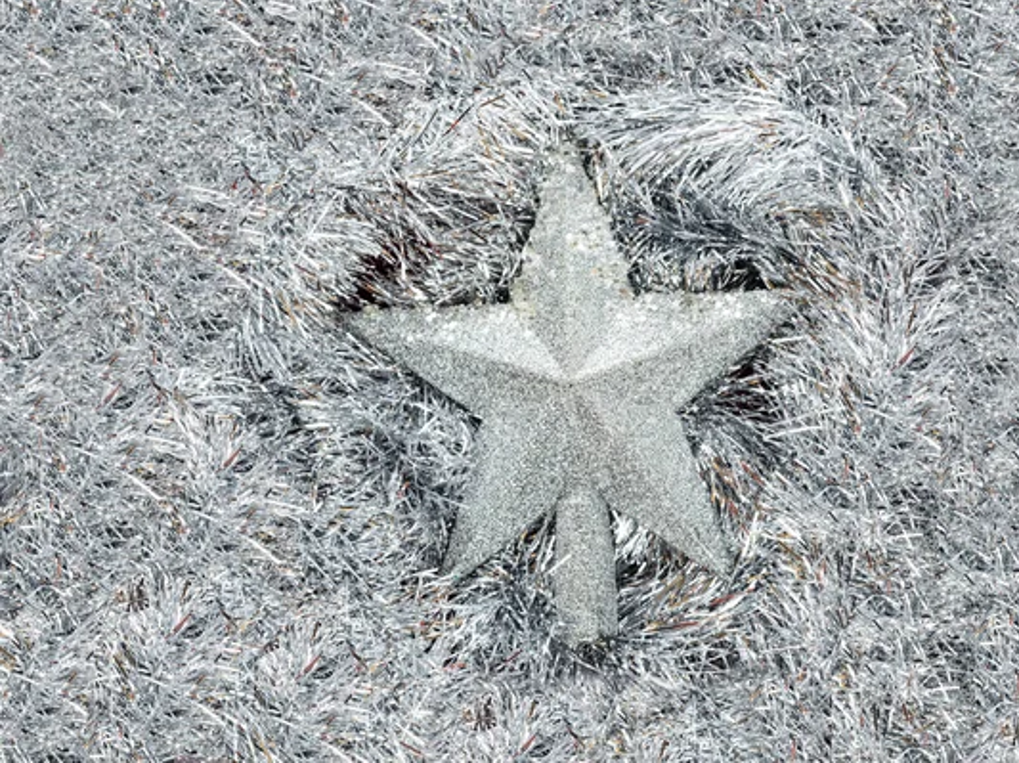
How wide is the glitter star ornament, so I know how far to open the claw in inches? approx. 7.7 in
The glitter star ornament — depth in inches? approx. 21.4 in
